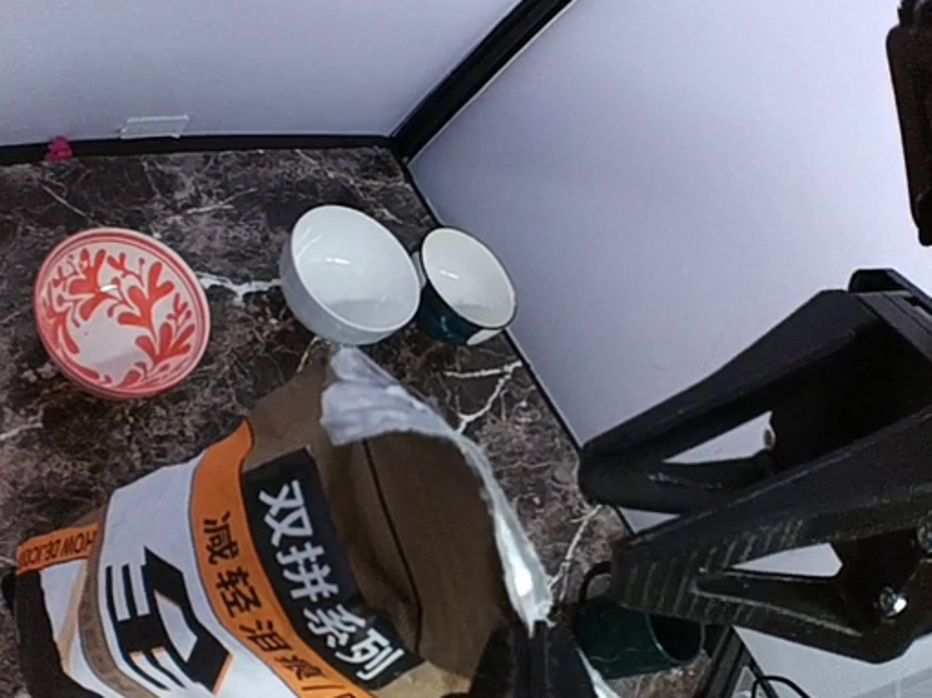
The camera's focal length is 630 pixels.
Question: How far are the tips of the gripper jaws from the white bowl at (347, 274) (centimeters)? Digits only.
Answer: 44.9

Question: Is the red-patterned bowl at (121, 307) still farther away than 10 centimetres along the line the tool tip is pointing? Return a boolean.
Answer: true

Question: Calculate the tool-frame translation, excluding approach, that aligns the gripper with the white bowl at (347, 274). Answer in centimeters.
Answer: left by 14.6, then down by 8.6

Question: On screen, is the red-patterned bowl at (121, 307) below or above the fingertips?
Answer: above

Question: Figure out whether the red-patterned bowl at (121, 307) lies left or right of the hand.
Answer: left

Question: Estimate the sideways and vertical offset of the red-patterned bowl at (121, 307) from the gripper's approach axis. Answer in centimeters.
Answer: left by 26.5, then down by 5.2

